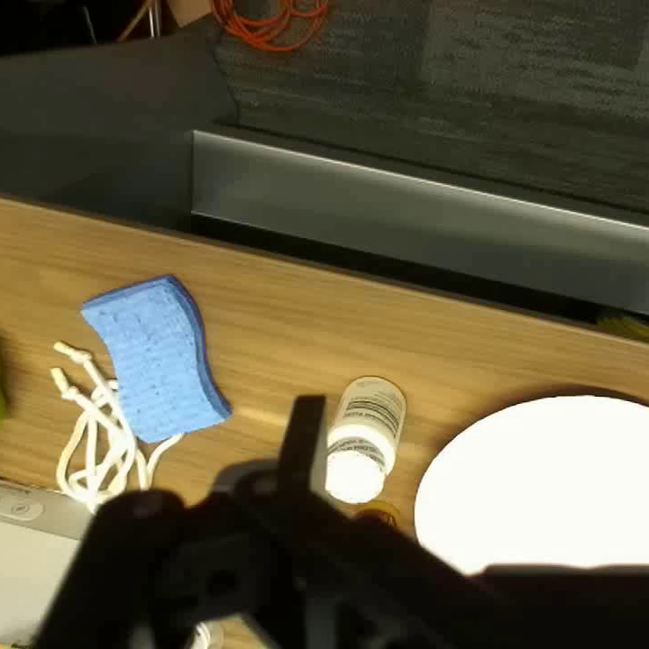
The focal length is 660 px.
**Question:** Need depth of the blue sponge at column 144, row 318 from the camera.
**Answer:** roughly 0.446 meters

**Question:** Is the blue sponge at column 144, row 318 more than 0.13 meters wide, edge to edge?
**Answer:** no

**Question:** wondering how long the blue sponge at column 144, row 318 is
**Answer:** roughly 0.113 meters

